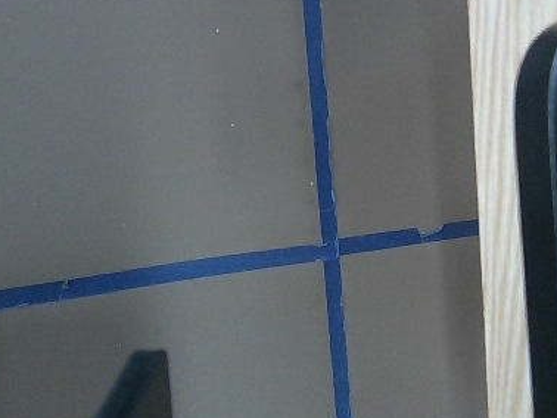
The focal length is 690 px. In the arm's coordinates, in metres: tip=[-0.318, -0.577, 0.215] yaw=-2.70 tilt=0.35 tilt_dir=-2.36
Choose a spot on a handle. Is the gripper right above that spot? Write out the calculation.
Handle: at (550, 262)
Where the gripper would land: (223, 239)
Error right in the image: about 0.028 m
Error up in the image: about 0.027 m (measured in the arm's xy plane; from this camera angle, the point appears below the landing spot)
Image right, in the arm's axes = (cos(yaw), sin(yaw)) = (cos(-2.70), sin(-2.70)) = (-0.904, -0.427)
Image up, in the arm's axes = (-sin(yaw), cos(yaw)) = (0.427, -0.904)
Move = error right * image right + error up * image up = 0.028 * (-0.904, -0.427) + 0.027 * (0.427, -0.904) = (-0.014, -0.036) m
Target = tip + move = (-0.318, -0.577) + (-0.014, -0.036) = (-0.332, -0.613) m
Length of the move = sqrt((-0.014)^2 + (-0.036)^2) = 0.039 m
Lined up (within 0.02 m)? 0.039 >= 0.02, so no
